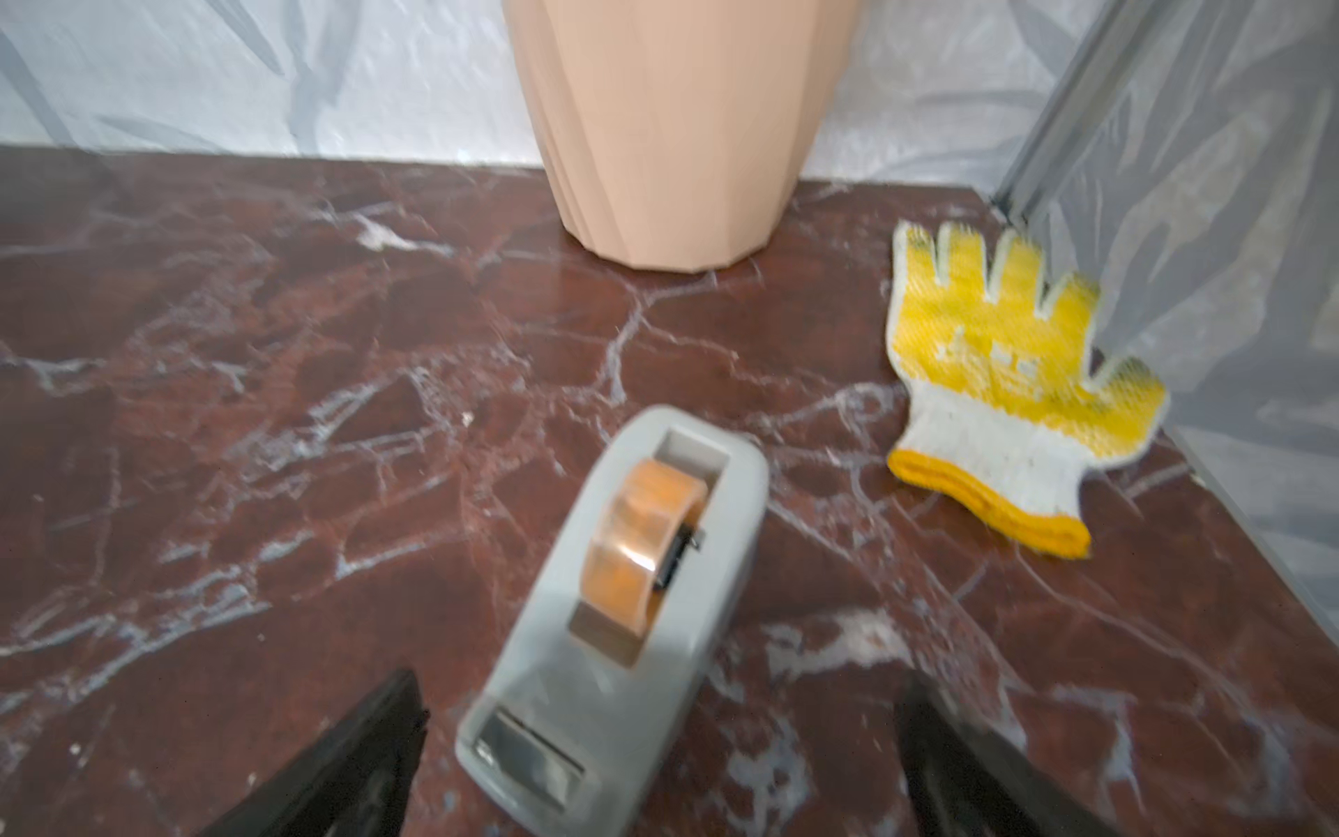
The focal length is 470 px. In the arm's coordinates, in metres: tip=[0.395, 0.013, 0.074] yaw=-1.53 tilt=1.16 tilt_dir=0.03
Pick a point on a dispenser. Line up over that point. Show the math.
Dispenser: at (616, 630)
Going straight down, the gripper lands at: (652, 726)
Offset right in the image ≈ -0.010 m
Offset up in the image ≈ 0.021 m
Image right, in the arm's axes = (cos(yaw), sin(yaw)) = (cos(-1.53), sin(-1.53)) = (0.041, -0.999)
Image up, in the arm's axes = (-sin(yaw), cos(yaw)) = (0.999, 0.041)
Move = offset right × image right + offset up × image up = -0.010 × (0.041, -0.999) + 0.021 × (0.999, 0.041) = (0.021, 0.011) m
Target = tip + move = (0.395, 0.013) + (0.021, 0.011) = (0.416, 0.024) m
Length of the move = √(0.021² + 0.011²) = 0.024 m
Lined up before the move (within 0.02 m)? 0.024 ≥ 0.02, so no
